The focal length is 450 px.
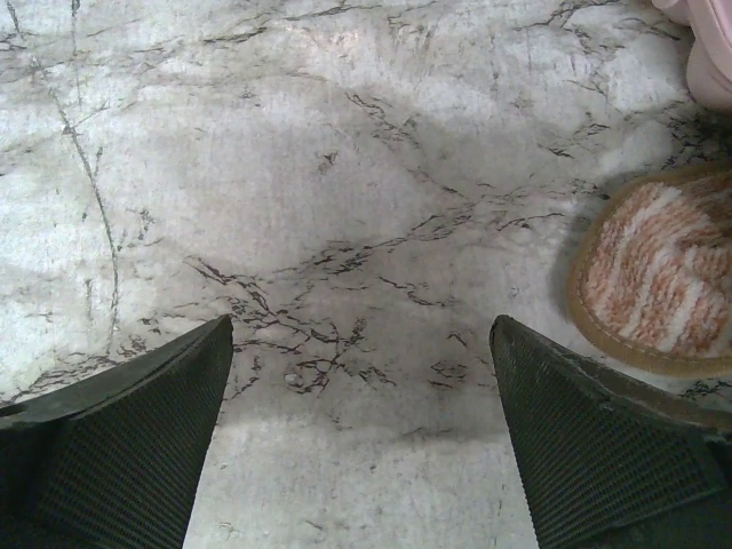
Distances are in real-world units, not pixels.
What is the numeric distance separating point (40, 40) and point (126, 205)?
0.319 feet

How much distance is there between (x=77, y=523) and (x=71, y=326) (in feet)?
0.424

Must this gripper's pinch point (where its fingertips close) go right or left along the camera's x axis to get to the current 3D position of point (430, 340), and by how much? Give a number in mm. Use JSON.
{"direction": "right", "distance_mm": 30}

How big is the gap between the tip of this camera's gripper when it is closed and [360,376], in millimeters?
35

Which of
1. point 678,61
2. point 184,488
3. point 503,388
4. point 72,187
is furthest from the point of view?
point 678,61

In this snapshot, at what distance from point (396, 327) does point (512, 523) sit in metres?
0.084

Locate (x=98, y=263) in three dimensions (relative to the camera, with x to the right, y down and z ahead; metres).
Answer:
(-0.111, -0.006, 0.184)

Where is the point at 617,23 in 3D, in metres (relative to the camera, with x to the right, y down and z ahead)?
(0.124, -0.127, 0.221)

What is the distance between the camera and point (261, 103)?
0.204m

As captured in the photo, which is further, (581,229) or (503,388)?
(581,229)

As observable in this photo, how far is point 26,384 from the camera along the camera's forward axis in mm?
171

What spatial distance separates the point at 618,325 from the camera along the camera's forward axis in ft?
0.534

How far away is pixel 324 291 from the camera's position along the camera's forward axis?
0.604 ft

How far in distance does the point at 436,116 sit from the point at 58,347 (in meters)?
0.186

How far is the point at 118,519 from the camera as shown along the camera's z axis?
0.082 m

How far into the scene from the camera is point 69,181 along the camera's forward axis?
19.2cm

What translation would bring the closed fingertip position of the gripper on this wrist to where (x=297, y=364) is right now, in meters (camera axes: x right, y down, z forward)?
(-0.022, 0.016, 0.028)

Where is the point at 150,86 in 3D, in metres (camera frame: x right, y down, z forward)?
(-0.101, -0.088, 0.205)

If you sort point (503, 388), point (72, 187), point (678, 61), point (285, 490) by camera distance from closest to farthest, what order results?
1. point (503, 388)
2. point (285, 490)
3. point (72, 187)
4. point (678, 61)

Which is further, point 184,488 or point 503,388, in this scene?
point 503,388

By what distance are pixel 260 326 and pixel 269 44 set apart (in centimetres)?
13.5

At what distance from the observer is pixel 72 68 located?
206 millimetres

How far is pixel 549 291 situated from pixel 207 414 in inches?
5.48

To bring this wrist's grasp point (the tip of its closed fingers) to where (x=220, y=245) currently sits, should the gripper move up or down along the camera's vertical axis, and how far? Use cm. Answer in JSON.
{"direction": "up", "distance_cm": 3.1}

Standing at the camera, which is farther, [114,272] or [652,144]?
[652,144]

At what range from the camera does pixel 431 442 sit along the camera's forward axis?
0.561 feet

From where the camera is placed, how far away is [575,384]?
8.9 cm
